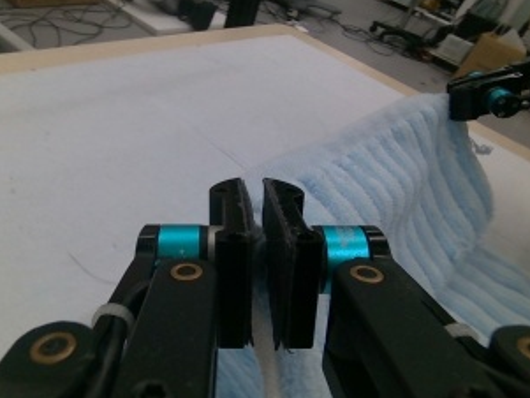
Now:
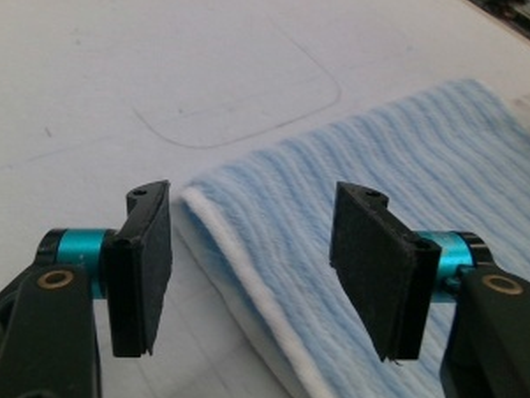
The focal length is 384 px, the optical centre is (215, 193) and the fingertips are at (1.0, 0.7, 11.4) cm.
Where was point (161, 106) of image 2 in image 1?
[95, 245]
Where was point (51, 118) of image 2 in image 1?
out of view
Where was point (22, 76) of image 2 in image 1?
out of view
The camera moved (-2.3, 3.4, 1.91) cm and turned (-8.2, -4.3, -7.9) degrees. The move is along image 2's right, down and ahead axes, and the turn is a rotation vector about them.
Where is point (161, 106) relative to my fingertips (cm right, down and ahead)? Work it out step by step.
Same point in image 1: (95, 245)
Lens distortion: small
With the camera's turn undone = (95, 245) rotated by (8.2, 4.3, 7.9) degrees = (124, 175)
Disparity in y = 175 - 106 = 69 px
Pixels from centre = 175 - 193 = -18 px
Depth = (focal length * move down - pixels from centre * move ahead) / disparity = (384 * 3.4 - (-18) * 1.91) / 69 = (1305.6 - (-34.38)) / 69 = 1339.98 / 69 = 19.4 cm
Right of the camera = (x - centre x) * depth / focal length = (161 - 215) * 19.4 / 384 = -2.7 cm
Down from the camera = (y - centre y) * depth / focal length = (106 - 193) * 19.4 / 384 = -4.4 cm
Offset = (right, down, depth) - fingertips = (-2.7, -4.4, 19.4) - (1.0, 0.7, 11.4) = (-3.7, -5.1, 8.0) cm
Between the fingers? no
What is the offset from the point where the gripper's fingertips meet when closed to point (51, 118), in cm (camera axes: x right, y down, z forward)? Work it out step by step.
Same point in image 1: out of view, so can't triangulate
Depth ~ 17.1 cm
Right of the camera = (x - centre x) * depth / focal length = (51 - 215) * 17.1 / 384 = -7.3 cm
Down from the camera = (y - centre y) * depth / focal length = (118 - 193) * 17.1 / 384 = -3.3 cm
Offset = (right, down, depth) - fingertips = (-7.3, -3.3, 17.1) - (1.0, 0.7, 11.4) = (-8.3, -4.0, 5.7) cm
Between the fingers? no
